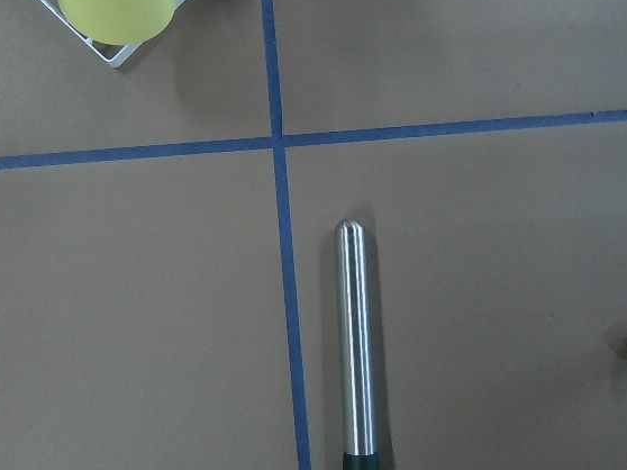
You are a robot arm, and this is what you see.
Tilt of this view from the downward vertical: 3°
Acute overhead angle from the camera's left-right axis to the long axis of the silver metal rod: 88°
